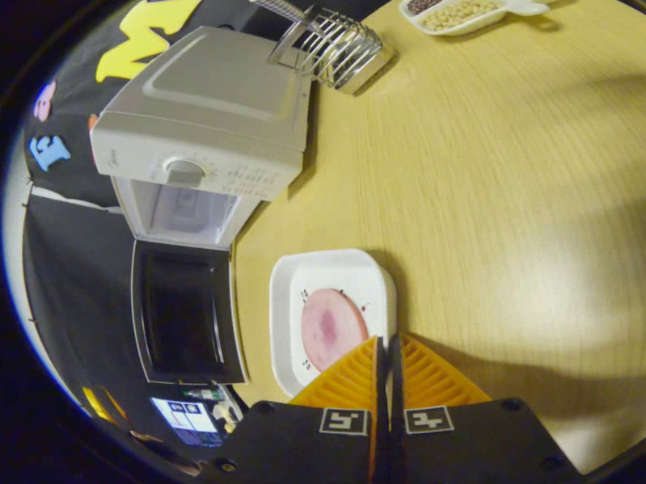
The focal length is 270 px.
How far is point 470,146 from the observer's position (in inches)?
4.54

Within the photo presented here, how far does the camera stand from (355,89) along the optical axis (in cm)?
21.4

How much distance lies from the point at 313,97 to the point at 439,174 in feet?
0.950

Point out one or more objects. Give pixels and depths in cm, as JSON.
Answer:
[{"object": "wooden table", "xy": [523, 181], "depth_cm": 8.9}, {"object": "plate", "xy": [313, 279], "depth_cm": 23.0}, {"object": "microwave", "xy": [208, 125], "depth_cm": 21.4}]

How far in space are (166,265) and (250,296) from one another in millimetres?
235

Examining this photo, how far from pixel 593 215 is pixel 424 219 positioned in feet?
0.308

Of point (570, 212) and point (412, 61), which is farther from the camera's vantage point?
point (412, 61)

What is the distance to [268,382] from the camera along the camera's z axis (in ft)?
1.213

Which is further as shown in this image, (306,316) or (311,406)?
(306,316)

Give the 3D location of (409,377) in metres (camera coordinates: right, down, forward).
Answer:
(0.034, 0.068, 0.094)

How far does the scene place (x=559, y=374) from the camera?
61mm

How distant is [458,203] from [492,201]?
0.020 metres

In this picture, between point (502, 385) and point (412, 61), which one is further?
point (412, 61)

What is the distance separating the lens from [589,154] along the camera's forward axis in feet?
0.193

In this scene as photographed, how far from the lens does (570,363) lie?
0.192ft

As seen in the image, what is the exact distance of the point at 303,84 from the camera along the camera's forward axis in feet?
0.999

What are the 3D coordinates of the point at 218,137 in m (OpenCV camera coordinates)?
(-0.107, -0.111, 0.219)

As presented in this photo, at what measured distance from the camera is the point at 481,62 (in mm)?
105
